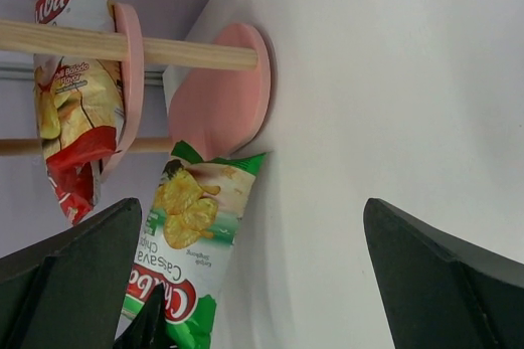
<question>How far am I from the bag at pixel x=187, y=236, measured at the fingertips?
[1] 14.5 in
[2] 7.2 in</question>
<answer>1</answer>
